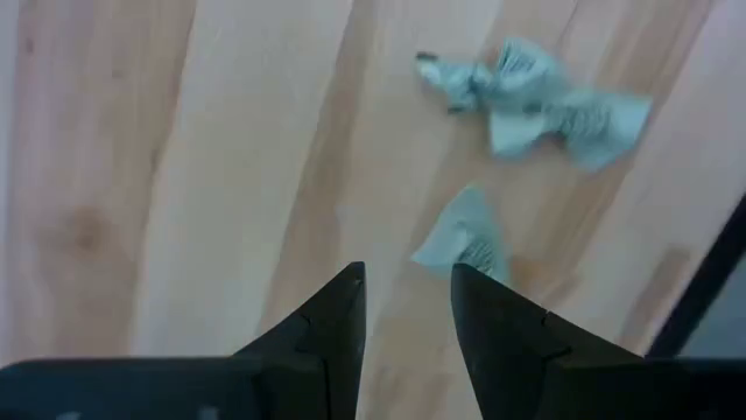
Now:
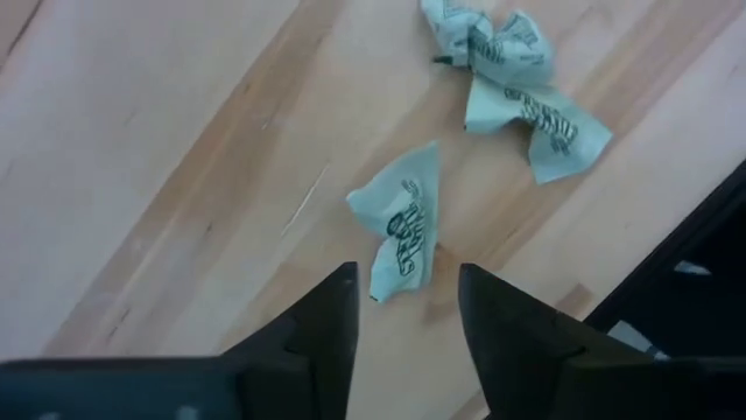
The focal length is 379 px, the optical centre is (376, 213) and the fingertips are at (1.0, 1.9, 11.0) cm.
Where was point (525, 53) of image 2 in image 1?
[528, 78]
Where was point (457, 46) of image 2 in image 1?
[464, 97]
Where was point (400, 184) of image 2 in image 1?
[456, 227]
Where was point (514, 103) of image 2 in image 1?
[535, 119]
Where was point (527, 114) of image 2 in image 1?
[552, 124]
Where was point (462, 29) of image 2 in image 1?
[462, 84]
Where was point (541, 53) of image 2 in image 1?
[544, 68]
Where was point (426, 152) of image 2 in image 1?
[466, 194]
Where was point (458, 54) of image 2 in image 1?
[467, 103]
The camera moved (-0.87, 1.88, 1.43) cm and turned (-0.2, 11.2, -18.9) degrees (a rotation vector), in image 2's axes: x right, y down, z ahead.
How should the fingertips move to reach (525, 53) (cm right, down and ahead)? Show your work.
Same point in image 1: (528, 78)
Lens distortion: small
With the camera's turn undone = (528, 78) rotated by (0.2, -11.2, 18.9) degrees = (481, 127)
Shift in y = 127 − 53 = 74 px
Pixels from centre = 127 − 213 = -86 px
Depth = (focal length × move down − pixels from centre × move ahead) ÷ shift = (379 × 1.88 − (-86) × 1.43) ÷ 74 = (712.52 − (-122.98)) ÷ 74 = 835.5 ÷ 74 = 11.3 cm
Right of the camera = (x − centre x) × depth ÷ focal length = (525 − 376) × 11.3 ÷ 379 = 4.4 cm
Down from the camera = (y − centre y) × depth ÷ focal length = (53 − 213) × 11.3 ÷ 379 = -4.8 cm
From the fingertips = (right, down, depth) − fingertips = (4.4, -4.8, 11.3) − (1.0, 1.9, 11.0) = (3.4, -6.7, 0.3) cm
Would closing now pinch that exact spot? no
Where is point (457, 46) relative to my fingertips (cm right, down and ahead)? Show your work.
Same point in image 1: (464, 97)
Lens distortion: small
With the camera's turn undone = (464, 97) rotated by (0.2, -11.2, 18.9) degrees = (421, 121)
Shift in y = 121 − 46 = 75 px
Pixels from centre = 121 − 213 = -92 px
Depth = (focal length × move down − pixels from centre × move ahead) ÷ shift = (379 × 1.88 − (-92) × 1.43) ÷ 75 = (712.52 − (-131.56)) ÷ 75 = 844.08 ÷ 75 = 11.3 cm
Right of the camera = (x − centre x) × depth ÷ focal length = (457 − 376) × 11.3 ÷ 379 = 2.4 cm
Down from the camera = (y − centre y) × depth ÷ focal length = (46 − 213) × 11.3 ÷ 379 = -5.0 cm
From the fingertips = (right, down, depth) − fingertips = (2.4, -5.0, 11.3) − (1.0, 1.9, 11.0) = (1.4, -6.9, 0.3) cm
Would closing now pinch that exact spot? no
